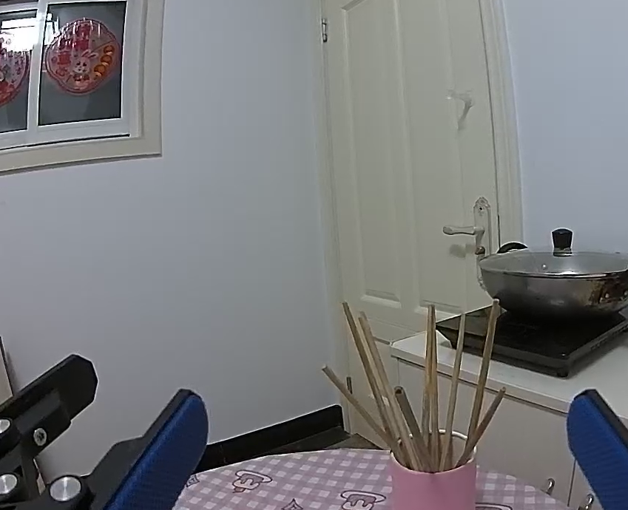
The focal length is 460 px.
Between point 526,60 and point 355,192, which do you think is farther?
point 355,192

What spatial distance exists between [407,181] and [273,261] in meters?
0.664

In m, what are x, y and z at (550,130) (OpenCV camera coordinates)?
(0.559, -0.307, 0.965)

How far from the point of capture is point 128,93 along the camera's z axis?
1.625m

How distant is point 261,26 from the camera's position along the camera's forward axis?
1.758 metres

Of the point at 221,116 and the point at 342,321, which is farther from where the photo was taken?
the point at 342,321

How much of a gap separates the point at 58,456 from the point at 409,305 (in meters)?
1.464

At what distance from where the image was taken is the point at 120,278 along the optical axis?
1.573 metres

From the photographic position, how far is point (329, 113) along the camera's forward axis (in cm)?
182.1

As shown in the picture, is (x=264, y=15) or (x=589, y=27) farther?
(x=264, y=15)

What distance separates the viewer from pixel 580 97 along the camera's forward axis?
2.871 ft

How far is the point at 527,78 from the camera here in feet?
3.269

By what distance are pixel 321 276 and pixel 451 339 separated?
4.020 ft

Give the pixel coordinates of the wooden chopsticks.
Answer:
(426, 388)

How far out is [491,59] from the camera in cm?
107.8

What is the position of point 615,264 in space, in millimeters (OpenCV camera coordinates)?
(558, 15, 722)

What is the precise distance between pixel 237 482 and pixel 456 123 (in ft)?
3.593

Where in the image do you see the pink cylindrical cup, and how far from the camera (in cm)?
(434, 508), 34.8 cm

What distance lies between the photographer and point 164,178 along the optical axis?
1.637 metres
